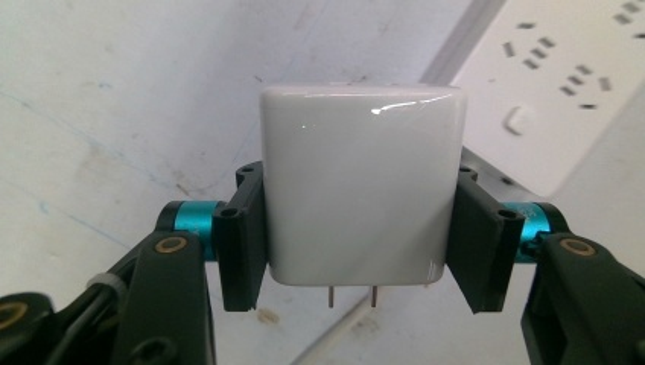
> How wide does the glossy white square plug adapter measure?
5.0 cm
